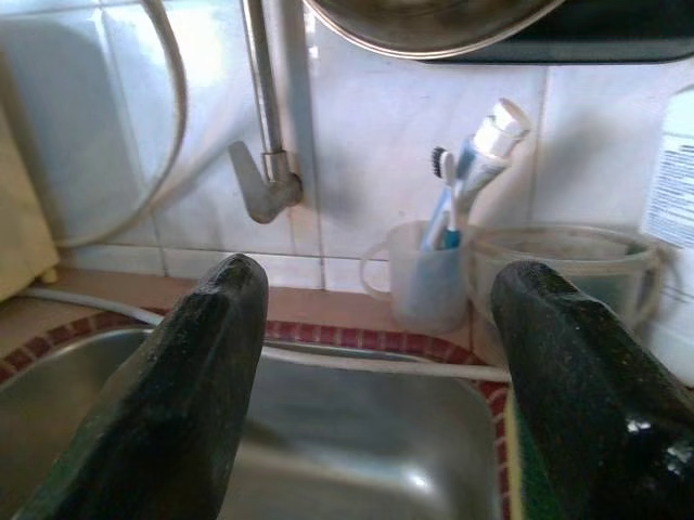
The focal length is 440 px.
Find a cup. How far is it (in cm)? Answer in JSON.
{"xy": [427, 297], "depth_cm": 35.5}
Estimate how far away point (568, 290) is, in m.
0.081
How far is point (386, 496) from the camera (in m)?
0.397
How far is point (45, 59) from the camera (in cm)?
43.3
